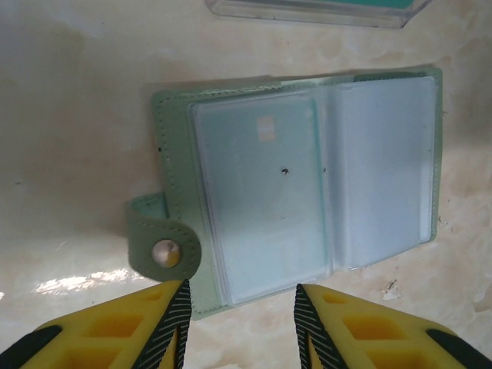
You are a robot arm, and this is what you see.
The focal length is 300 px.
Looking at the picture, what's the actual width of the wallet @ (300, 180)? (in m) approximately 0.101 meters
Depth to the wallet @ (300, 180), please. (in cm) approximately 14.4 centimeters
